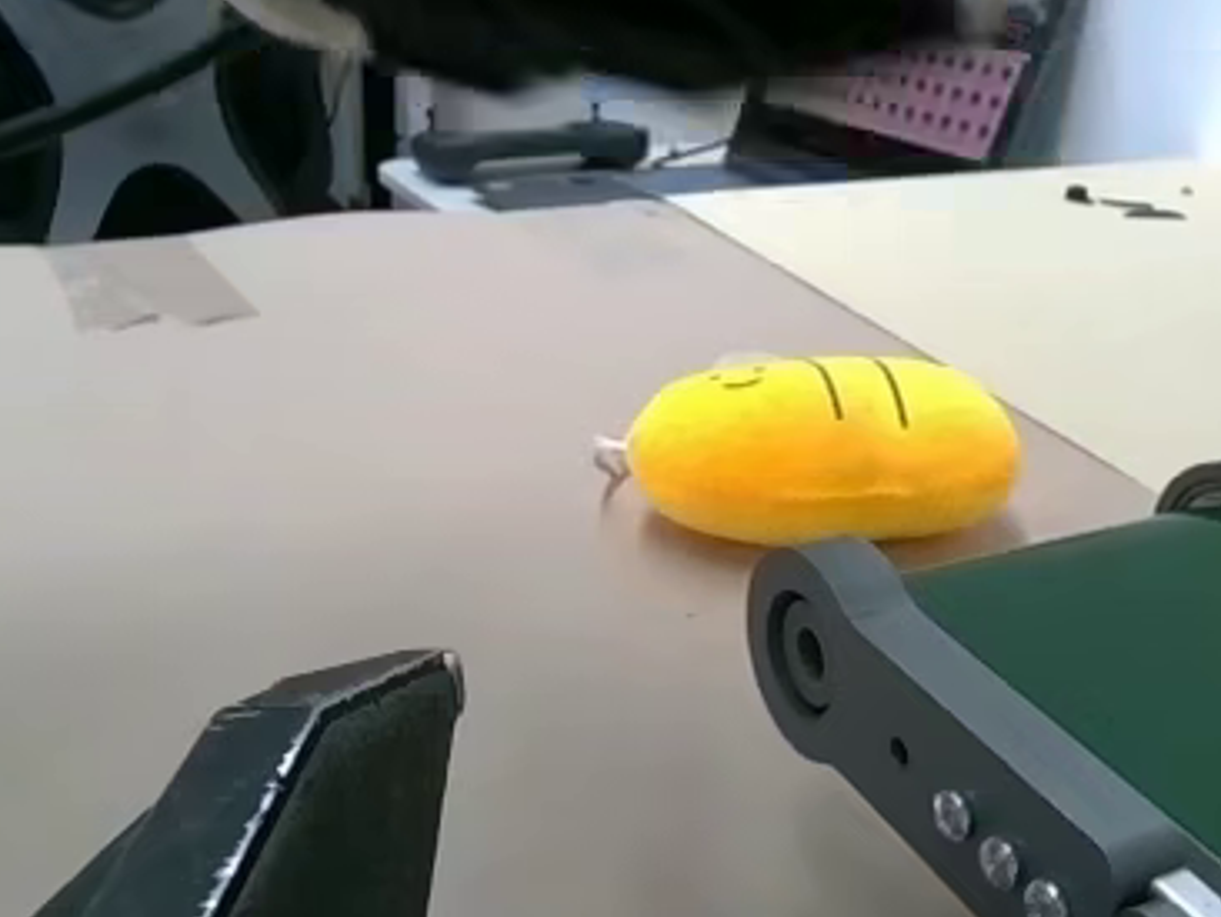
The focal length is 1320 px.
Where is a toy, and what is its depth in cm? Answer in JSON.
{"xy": [775, 451], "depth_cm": 34.1}
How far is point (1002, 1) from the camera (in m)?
0.128
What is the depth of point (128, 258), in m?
0.554
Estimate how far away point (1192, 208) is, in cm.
82.0
